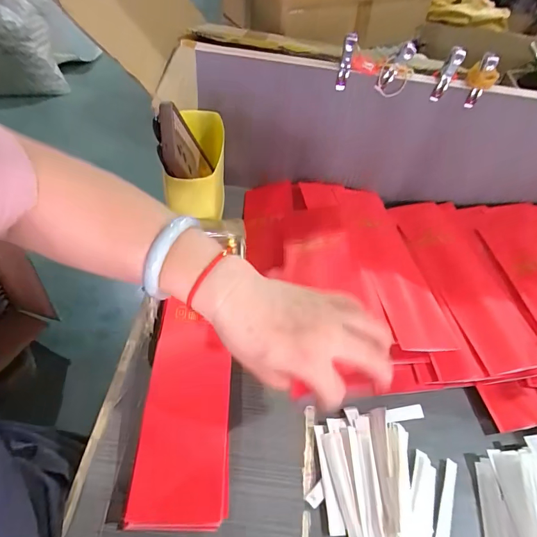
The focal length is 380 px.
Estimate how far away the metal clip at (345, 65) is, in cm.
46.0
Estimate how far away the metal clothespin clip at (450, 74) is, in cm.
45.2
